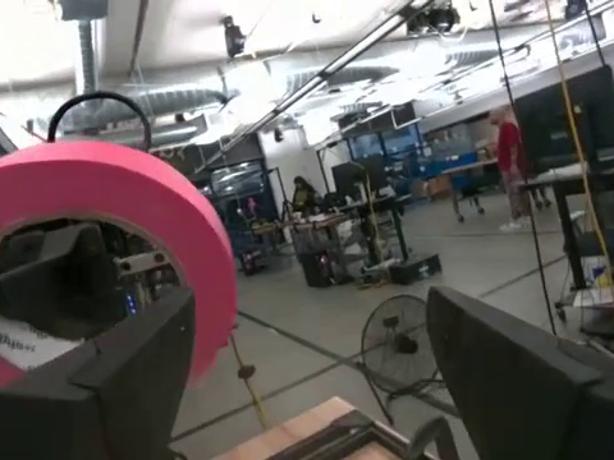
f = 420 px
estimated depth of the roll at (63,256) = 0.205 m
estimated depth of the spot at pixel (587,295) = 2.785 m
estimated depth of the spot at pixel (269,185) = 5.643 m
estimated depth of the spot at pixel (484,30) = 5.476 m
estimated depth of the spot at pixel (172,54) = 4.000 m
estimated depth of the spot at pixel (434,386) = 2.455 m
